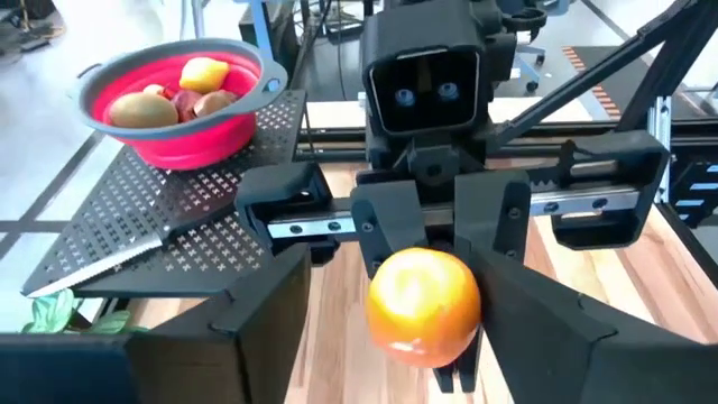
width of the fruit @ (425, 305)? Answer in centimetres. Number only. 3.0
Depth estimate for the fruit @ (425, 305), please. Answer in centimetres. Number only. 8.9
